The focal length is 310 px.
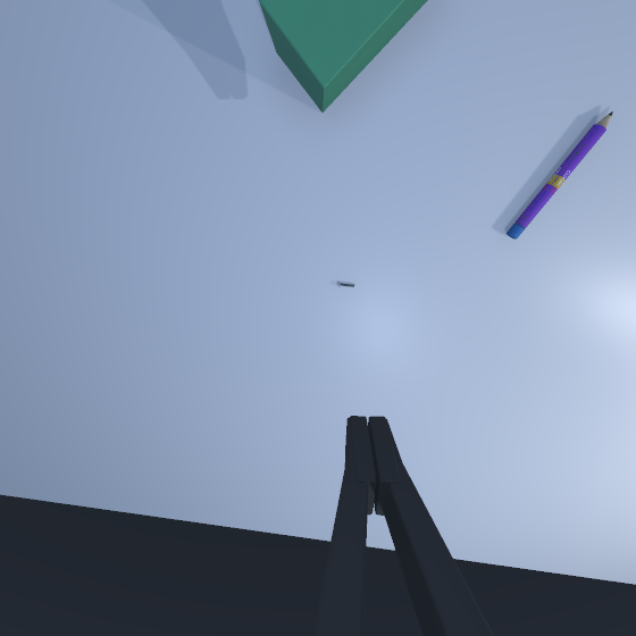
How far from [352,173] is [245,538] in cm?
236.3

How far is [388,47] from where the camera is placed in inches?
10.42

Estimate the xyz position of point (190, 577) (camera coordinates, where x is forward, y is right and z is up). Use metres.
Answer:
(2.185, -0.901, -1.831)

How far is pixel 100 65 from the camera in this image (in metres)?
0.270

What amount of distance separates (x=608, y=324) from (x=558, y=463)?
236 mm

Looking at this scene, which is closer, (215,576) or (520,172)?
(520,172)

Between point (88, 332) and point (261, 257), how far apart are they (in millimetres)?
238

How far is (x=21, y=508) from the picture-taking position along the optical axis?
6.161ft

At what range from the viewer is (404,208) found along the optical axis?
1.046ft

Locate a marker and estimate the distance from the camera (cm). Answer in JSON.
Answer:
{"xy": [559, 176], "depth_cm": 29.6}

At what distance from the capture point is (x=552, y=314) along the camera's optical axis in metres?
0.368

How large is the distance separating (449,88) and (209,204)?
0.816 ft

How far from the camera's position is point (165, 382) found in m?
0.409

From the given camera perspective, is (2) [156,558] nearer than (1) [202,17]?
No

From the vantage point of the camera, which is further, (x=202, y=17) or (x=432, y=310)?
(x=432, y=310)

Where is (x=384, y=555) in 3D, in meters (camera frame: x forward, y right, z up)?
(2.074, 0.445, -1.594)

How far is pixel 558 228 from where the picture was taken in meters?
0.327

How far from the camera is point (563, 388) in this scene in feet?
1.354
